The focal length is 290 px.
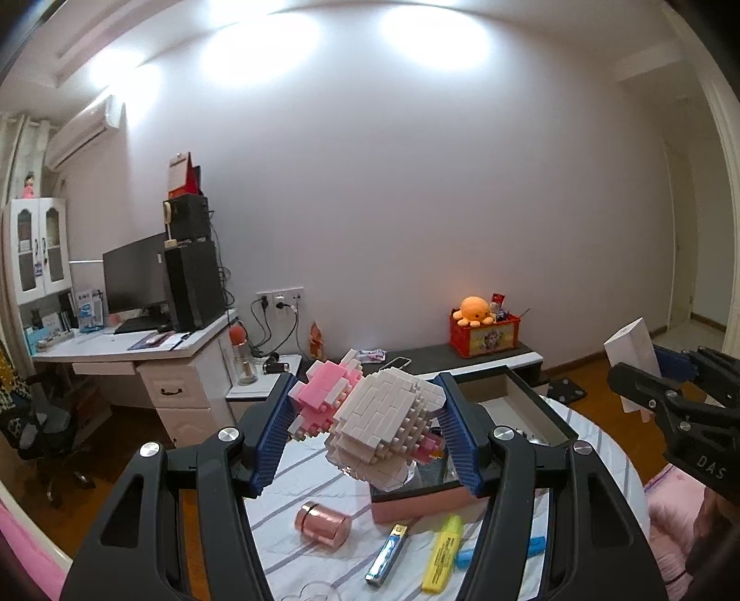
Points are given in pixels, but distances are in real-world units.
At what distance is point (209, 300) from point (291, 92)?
111.4 centimetres

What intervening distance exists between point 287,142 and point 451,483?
56.79 inches

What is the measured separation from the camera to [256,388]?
1.127 metres

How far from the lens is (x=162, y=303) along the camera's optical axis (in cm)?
116.2

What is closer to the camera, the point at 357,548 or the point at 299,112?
the point at 357,548

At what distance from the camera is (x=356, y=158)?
48.98 inches

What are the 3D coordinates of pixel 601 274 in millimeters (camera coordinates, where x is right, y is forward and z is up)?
(1677, 1463, 208)

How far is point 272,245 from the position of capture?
4.300ft

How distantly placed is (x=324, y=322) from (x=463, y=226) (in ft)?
2.804

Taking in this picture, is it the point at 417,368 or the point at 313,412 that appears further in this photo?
the point at 417,368

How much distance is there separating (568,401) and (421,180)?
1.485 meters

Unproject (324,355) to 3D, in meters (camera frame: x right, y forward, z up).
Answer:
(-0.187, 1.391, -0.254)

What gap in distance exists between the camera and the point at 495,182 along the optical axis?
130.6 cm

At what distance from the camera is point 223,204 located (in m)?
1.243

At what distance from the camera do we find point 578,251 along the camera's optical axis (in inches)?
55.86

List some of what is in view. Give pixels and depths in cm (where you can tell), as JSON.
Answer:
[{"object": "striped counter", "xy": [296, 476], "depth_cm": 34.5}, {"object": "lighter", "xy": [386, 553]}, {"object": "yellow highlighter", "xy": [443, 547]}, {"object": "copper tin", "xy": [323, 525], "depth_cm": 23.2}]

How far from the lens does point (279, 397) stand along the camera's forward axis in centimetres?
9.2
